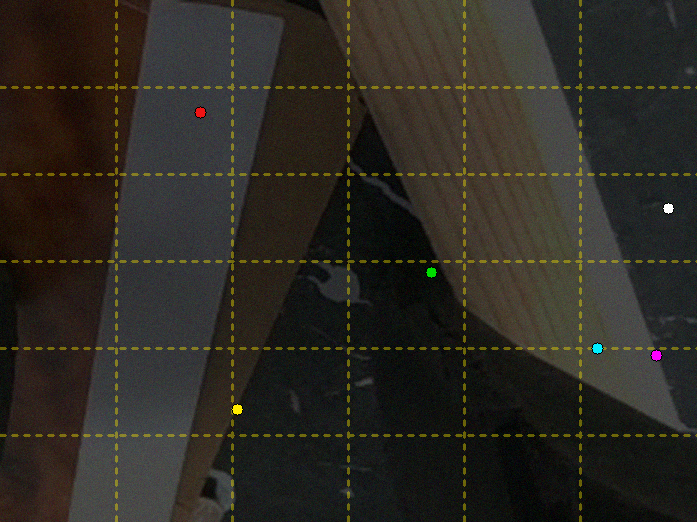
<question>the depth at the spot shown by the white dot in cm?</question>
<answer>14.7</answer>
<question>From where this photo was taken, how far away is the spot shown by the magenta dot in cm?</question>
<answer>16.3</answer>
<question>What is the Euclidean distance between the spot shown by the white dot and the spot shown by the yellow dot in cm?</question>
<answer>7.0</answer>
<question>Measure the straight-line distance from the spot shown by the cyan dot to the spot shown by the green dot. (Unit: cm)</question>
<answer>2.4</answer>
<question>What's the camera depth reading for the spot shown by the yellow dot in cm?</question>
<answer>16.8</answer>
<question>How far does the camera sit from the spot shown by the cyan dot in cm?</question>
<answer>15.1</answer>
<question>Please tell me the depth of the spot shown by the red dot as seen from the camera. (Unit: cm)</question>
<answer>13.2</answer>
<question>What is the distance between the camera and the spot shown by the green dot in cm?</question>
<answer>15.2</answer>
